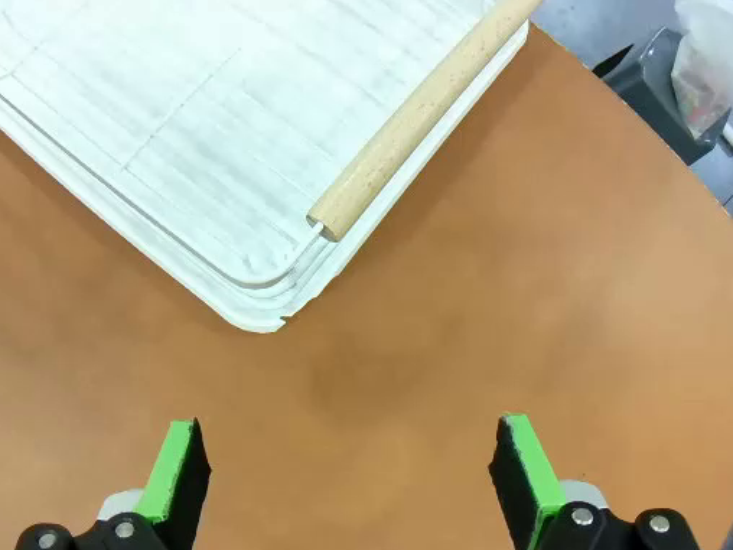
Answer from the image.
Does the spot at pixel 416,517 sit beyond the 40 cm mark from the camera? Write 1 for yes and 0 for no.
0

Does the spot at pixel 32,237 sit beyond the 20 cm mark from the camera? Write 1 for yes and 0 for no.
1

Does the spot at pixel 479,29 sit beyond the 29 cm mark from the camera? Write 1 for yes and 0 for no.
0

Does the spot at pixel 173,325 sit beyond the 14 cm mark from the camera? Write 1 for yes and 0 for no.
1

Does the spot at pixel 440,132 sit beyond the 50 cm mark from the camera? Write 1 for yes and 0 for no.
0

Does the spot at pixel 39,134 sit beyond the 20 cm mark from the camera? Write 1 for yes and 0 for no.
1

how far away is the spot at pixel 442,393 from the camera in this shot
(Unit: cm) Reply in plain English.
Relative to the camera, the spot at pixel 442,393 sits at a depth of 30.4 cm.

Length of the straight line joining the spot at pixel 32,237 and the spot at pixel 416,517 in cm? Reply in plain English.
Measured point to point, the spot at pixel 32,237 and the spot at pixel 416,517 are 29.4 cm apart.

